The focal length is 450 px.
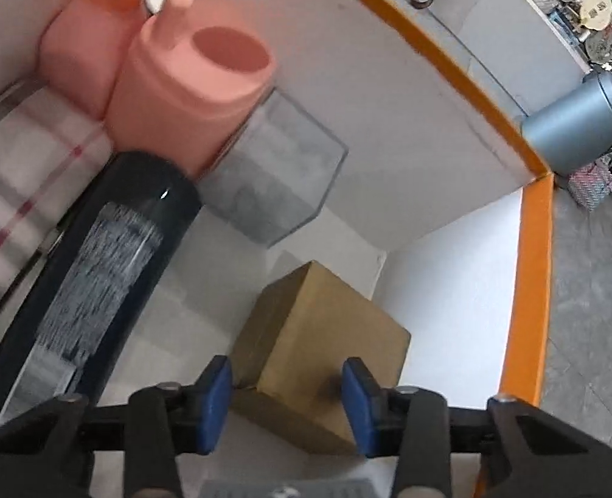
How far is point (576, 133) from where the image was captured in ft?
4.216

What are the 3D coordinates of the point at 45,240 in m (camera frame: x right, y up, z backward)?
(-0.103, 0.004, -0.160)

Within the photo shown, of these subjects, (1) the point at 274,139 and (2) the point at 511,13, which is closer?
(1) the point at 274,139

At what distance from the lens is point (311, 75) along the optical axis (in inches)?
7.56

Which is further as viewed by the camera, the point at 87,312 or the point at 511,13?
the point at 511,13

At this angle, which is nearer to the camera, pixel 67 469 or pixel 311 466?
pixel 67 469

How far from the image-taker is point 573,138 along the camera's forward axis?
51.26 inches

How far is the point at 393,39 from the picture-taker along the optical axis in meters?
0.165

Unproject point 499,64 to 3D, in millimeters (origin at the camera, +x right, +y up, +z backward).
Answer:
(704, 671, -1453)

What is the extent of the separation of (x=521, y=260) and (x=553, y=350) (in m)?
1.172

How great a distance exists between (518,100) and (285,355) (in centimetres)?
169.4

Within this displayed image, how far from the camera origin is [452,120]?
0.183 metres

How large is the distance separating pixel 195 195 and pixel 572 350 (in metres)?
1.364

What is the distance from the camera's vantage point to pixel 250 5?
0.172 m

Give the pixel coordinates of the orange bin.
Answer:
[531,277]

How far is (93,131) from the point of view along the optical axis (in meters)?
0.180

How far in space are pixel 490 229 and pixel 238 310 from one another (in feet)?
0.400

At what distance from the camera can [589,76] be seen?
125.9cm
